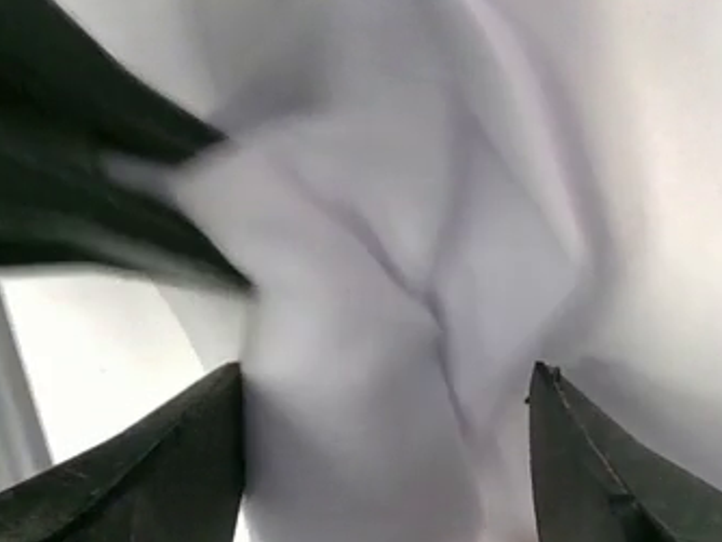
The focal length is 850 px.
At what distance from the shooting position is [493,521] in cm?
17.2

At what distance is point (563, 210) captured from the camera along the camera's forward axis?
13.5cm

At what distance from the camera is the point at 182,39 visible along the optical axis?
19.1 centimetres

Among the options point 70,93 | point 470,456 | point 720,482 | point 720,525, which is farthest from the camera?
point 470,456

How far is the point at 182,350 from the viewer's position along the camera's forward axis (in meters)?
0.228

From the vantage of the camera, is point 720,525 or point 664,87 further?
point 664,87

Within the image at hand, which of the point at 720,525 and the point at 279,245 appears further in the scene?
the point at 279,245

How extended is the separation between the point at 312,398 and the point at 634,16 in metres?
0.076

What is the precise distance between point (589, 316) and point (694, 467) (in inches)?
1.21

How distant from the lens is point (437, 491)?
0.149 meters

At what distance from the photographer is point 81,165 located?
11.7 cm

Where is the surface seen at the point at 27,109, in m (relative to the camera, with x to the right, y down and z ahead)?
(-0.042, -0.021, 0.111)

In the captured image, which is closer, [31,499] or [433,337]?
[31,499]

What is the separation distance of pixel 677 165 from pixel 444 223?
0.122 feet

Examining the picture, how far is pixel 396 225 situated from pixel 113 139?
0.144ft

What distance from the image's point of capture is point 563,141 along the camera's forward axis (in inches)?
5.39

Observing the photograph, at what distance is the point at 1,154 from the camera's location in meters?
0.107

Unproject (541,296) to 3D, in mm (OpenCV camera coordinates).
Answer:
(30, 4, 138)

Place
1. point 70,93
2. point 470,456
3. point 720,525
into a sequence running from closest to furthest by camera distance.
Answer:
point 720,525, point 70,93, point 470,456

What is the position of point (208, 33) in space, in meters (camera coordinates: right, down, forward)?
(-0.032, -0.051, 0.185)

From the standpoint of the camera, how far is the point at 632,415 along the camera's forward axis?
0.143 m

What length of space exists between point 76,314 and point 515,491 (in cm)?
15.1

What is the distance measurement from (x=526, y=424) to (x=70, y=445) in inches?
7.23
